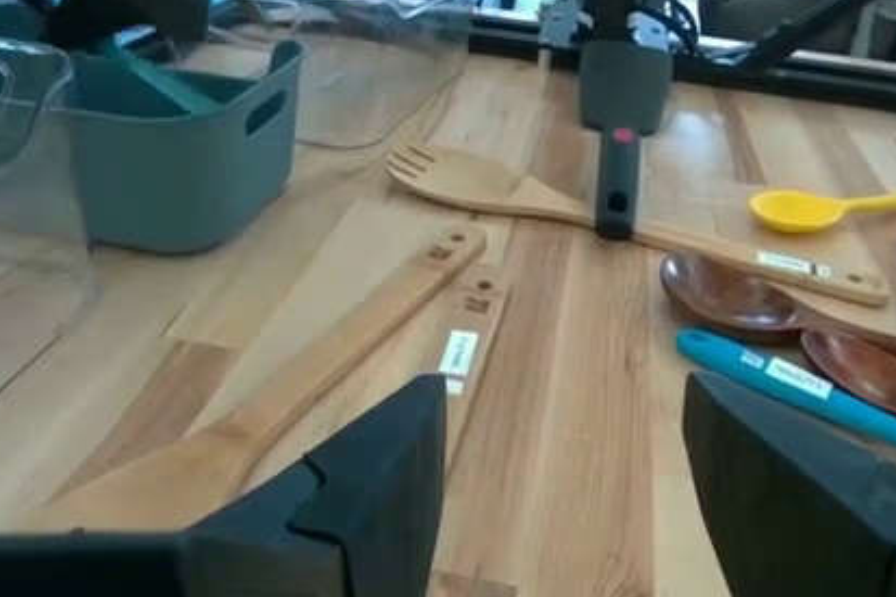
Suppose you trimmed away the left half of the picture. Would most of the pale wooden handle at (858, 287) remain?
yes
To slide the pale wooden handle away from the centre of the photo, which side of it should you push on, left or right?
left
